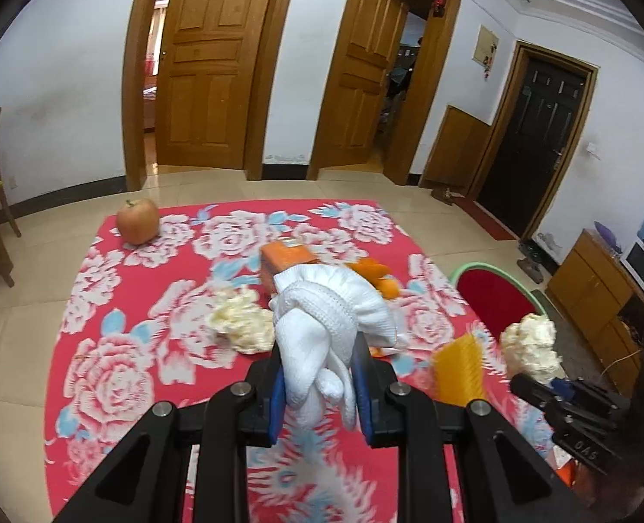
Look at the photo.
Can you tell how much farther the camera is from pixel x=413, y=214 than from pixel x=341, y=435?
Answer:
About 172.8 centimetres.
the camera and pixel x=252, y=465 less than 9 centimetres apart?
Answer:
No.
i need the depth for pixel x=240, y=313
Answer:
About 23.3 centimetres.
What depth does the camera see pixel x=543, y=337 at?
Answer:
About 15.0 centimetres.
